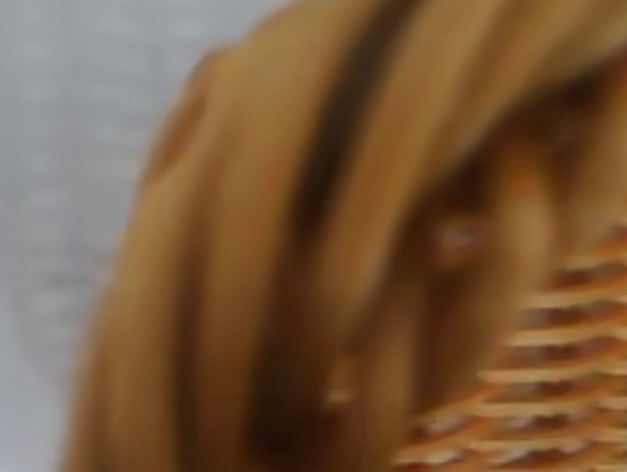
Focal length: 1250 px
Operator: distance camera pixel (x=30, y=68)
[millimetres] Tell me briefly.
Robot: Pixel (x=30, y=68) sits 177 mm from the camera.
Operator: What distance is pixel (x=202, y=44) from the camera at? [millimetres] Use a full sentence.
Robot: As far as I can tell, pixel (x=202, y=44) is 187 mm from the camera.
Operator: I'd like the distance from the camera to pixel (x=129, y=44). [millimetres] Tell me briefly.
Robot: Measured from the camera, pixel (x=129, y=44) is 182 mm away.
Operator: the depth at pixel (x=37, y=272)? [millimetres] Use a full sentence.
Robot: From the viewpoint of this photo, pixel (x=37, y=272) is 185 mm away.
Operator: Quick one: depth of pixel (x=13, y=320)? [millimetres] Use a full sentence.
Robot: In this image, the depth of pixel (x=13, y=320) is roughly 186 mm.
